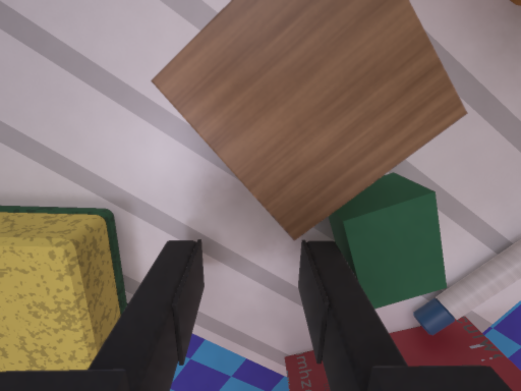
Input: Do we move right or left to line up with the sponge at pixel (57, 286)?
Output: Left
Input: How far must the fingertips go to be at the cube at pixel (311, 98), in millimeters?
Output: Around 72 millimeters
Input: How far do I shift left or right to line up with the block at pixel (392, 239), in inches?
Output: Right: 1.9 inches
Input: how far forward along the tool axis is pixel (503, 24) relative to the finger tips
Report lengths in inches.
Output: Around 0.6 inches
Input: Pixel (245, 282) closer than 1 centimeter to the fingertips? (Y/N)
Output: N
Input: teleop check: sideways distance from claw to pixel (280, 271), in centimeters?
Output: Right: 1.3 centimeters
